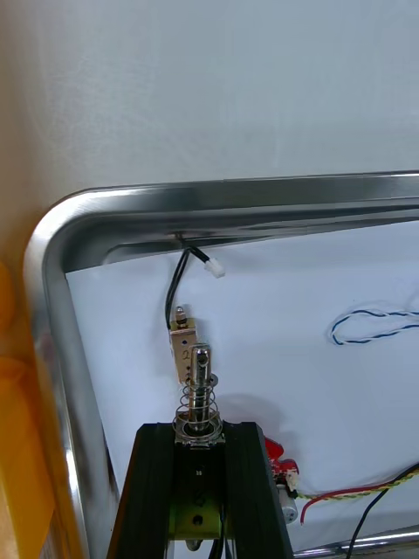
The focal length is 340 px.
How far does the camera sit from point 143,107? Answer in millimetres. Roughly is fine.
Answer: It's 168mm away.
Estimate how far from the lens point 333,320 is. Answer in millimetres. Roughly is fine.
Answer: The camera is 198mm from point 333,320.
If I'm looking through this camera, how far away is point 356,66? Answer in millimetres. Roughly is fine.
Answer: Point 356,66 sits about 173mm away.
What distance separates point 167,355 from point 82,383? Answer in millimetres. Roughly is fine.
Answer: It's about 47mm.
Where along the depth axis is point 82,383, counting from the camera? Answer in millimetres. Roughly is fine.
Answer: It's about 180mm away.
